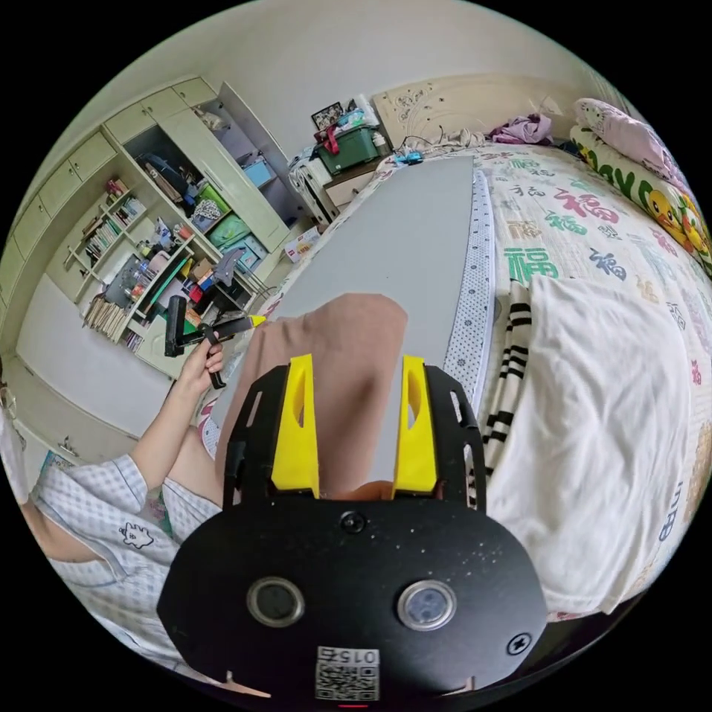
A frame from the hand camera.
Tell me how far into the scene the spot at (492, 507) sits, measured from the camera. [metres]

About 0.154 m from the camera.

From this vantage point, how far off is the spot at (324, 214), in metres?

Depth: 2.042 m.

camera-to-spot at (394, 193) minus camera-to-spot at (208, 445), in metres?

0.376 m behind.

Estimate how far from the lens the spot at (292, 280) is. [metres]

Looks like 0.639 m.

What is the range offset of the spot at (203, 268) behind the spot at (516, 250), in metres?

The spot at (203, 268) is farther by 1.508 m.

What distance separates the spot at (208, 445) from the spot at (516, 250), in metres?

0.828 m or so.

